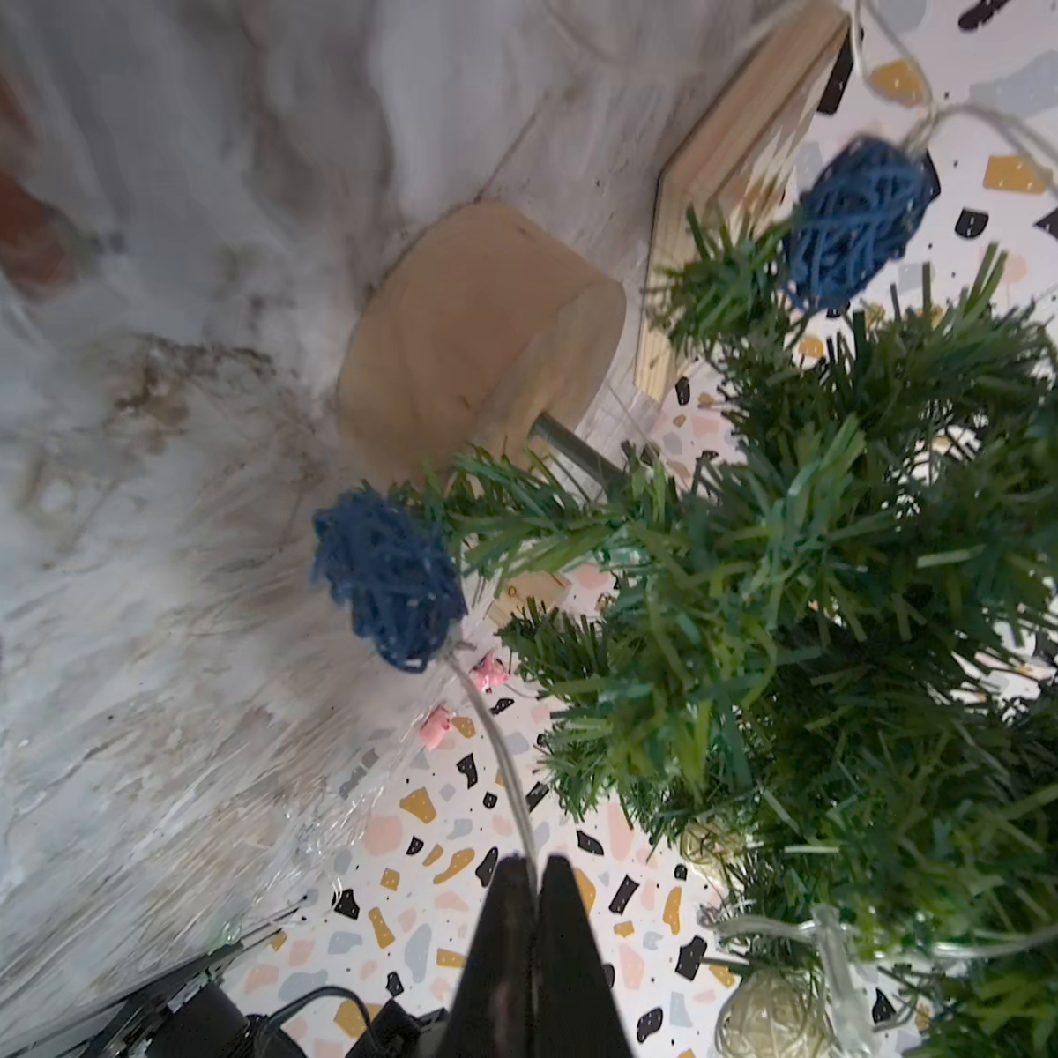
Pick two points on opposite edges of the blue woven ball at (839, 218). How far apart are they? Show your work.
True size ≈ 2.4 cm
Opposite edges: (806, 192), (892, 260)
Size in pixels = sqrt((892 - 806)^2 + (260 - 192)^2) = 110 px
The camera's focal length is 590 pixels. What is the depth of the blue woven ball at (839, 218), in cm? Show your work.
Distance = focal length * true size / size in pixels = 590 * 2.4 / 110 = 12.9 cm
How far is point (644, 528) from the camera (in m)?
0.14
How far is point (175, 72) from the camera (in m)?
0.10
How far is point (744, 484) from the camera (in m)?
0.12
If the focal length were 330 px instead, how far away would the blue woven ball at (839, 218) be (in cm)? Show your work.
Distance = focal length * true size / size in pixels = 330 * 2.4 / 110 = 7.2 cm
